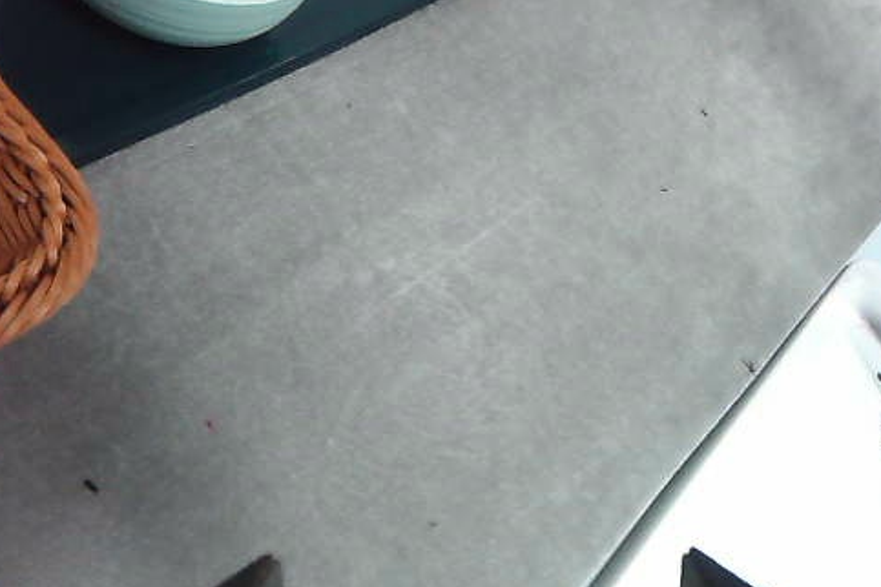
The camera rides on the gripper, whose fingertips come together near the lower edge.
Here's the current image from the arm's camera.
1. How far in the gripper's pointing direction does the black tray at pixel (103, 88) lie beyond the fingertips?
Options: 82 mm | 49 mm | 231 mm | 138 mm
231 mm
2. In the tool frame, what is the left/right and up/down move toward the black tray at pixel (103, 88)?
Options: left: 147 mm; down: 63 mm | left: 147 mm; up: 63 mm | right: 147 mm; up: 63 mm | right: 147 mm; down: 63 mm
left: 147 mm; up: 63 mm
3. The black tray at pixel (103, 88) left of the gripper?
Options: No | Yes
Yes
